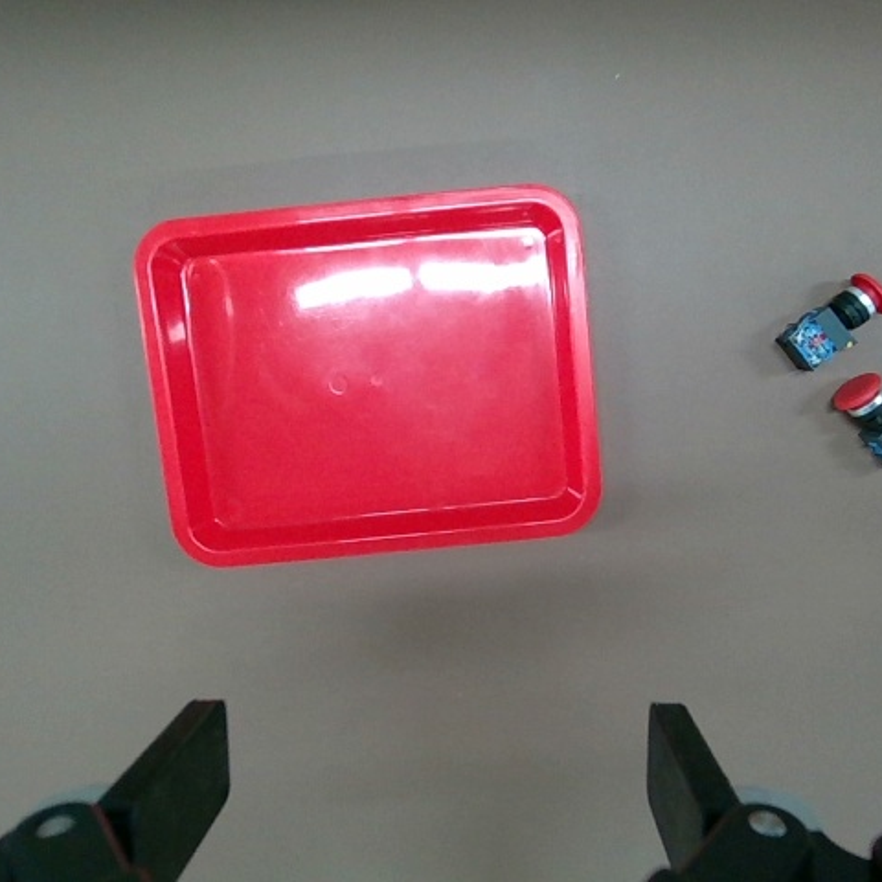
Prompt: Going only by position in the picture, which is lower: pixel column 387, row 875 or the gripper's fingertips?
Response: pixel column 387, row 875

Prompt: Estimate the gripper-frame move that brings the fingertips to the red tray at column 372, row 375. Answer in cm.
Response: left: 7.9 cm / up: 8.5 cm / forward: 40.5 cm

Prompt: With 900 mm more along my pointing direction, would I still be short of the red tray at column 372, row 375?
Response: no

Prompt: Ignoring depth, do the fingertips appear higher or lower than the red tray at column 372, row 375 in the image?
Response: lower

